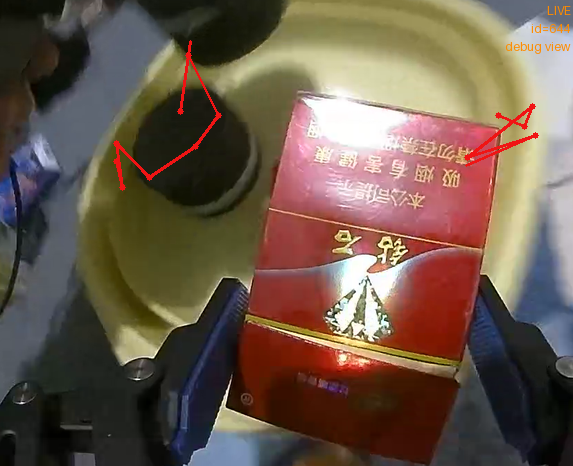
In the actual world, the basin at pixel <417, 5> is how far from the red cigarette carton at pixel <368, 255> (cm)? Approximately 22.4 cm
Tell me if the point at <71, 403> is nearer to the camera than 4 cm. No
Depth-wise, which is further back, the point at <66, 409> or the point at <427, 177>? The point at <427, 177>
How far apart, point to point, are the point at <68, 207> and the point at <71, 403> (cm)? Approximately 28.6 cm
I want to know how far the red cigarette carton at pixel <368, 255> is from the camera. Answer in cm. Approximately 10.2 cm
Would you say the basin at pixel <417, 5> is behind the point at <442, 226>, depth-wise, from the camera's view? Yes
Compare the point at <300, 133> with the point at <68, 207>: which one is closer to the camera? The point at <300, 133>
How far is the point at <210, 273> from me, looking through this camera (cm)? Approximately 25.0 cm
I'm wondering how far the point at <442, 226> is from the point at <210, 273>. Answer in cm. Approximately 17.6 cm
